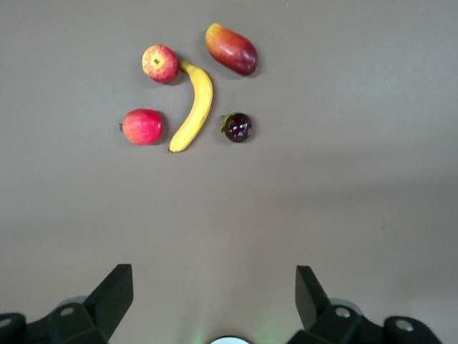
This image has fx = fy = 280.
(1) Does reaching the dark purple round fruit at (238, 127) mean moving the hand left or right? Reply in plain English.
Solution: Confirmed: right.
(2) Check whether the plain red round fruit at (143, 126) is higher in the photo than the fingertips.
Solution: Yes.
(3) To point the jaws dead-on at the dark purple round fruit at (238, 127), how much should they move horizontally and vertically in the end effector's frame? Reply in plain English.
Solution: Aligning the claw with the dark purple round fruit at (238, 127) in the gripper's frame takes 2.4 centimeters to the right and 12.2 centimeters up.
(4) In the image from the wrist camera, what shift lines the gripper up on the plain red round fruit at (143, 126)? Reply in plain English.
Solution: Approximately 16.4 centimeters to the left and 12.4 centimeters up.
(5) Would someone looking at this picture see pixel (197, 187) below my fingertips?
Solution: No.
